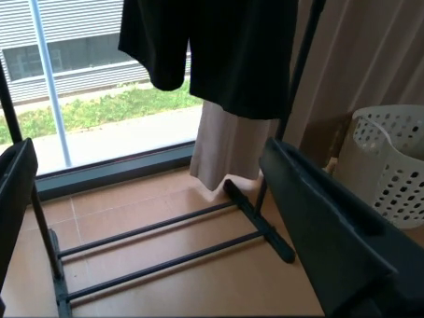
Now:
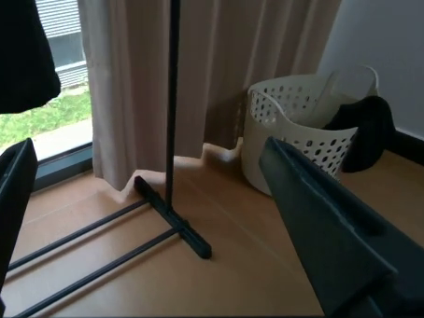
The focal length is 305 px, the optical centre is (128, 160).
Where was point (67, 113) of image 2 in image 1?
[134, 106]
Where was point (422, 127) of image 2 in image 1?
out of view
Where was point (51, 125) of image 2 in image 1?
[118, 116]
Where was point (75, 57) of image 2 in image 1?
hidden
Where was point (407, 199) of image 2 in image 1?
out of view
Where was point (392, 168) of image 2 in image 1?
out of view
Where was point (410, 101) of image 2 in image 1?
out of view
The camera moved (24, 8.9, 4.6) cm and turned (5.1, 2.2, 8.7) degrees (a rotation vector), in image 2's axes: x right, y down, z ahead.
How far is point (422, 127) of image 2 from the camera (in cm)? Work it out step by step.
Same point in image 1: out of view, so can't triangulate
Estimated depth ≈ 110.3 cm
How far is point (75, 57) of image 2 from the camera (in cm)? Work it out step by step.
Same point in image 1: hidden, so can't triangulate
Estimated depth ≈ 124.5 cm
